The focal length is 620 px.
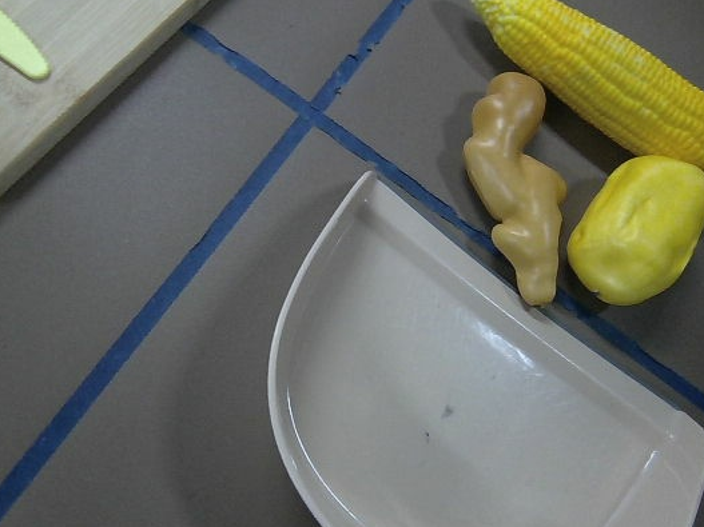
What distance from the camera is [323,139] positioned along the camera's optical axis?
1.140 ft

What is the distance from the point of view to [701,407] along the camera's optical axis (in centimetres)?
36.4

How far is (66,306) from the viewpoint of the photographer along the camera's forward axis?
0.289 metres

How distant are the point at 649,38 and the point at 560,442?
0.282 metres

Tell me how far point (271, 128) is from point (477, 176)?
11.7 cm

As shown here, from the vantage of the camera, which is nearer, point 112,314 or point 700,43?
point 112,314

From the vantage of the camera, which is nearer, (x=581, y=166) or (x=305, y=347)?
(x=305, y=347)

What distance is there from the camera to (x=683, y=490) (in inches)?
13.47

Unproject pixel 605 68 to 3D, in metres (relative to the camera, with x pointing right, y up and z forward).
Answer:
(0.143, 0.110, 0.358)

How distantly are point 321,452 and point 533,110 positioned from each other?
0.731 ft

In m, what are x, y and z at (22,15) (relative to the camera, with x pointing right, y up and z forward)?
(-0.165, 0.124, 0.309)

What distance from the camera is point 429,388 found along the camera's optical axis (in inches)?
12.72

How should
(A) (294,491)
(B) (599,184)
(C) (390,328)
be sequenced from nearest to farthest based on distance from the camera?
(A) (294,491) → (C) (390,328) → (B) (599,184)

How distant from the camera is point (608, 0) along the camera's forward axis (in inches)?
16.94

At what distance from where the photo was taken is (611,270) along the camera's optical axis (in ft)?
1.102

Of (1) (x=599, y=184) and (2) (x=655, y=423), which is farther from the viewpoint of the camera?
(1) (x=599, y=184)

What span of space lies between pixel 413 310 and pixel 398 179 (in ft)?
0.249

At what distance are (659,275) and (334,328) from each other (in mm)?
173

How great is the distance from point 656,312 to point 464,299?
0.406ft

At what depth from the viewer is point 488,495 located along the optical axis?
31.6cm

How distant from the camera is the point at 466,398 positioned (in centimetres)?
32.7

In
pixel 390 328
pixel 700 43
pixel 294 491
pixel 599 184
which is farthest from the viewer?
pixel 700 43

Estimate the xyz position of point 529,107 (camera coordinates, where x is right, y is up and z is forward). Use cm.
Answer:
(10.1, 8.9, 35.8)
